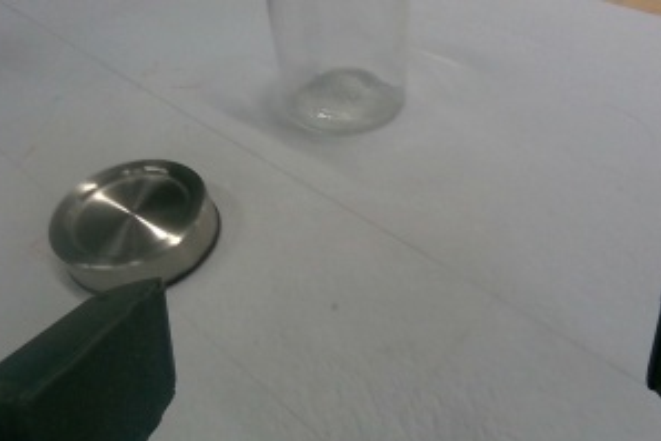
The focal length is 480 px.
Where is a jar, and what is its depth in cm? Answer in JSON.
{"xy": [340, 67], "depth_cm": 26.6}
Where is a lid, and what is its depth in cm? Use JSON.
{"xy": [134, 222], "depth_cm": 21.7}
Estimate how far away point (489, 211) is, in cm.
23.9
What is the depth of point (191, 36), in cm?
36.5
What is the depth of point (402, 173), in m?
0.260
